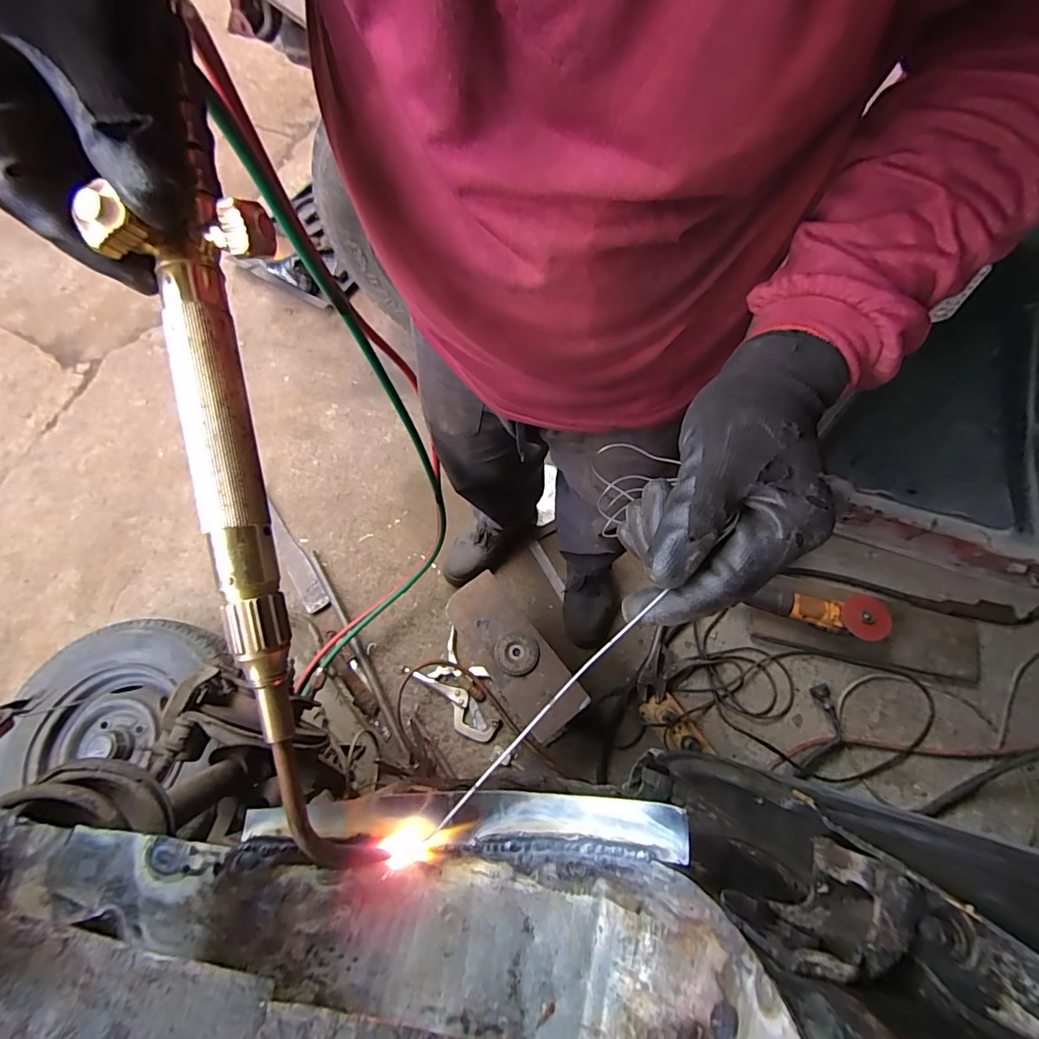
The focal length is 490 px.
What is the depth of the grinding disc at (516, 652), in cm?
93.8
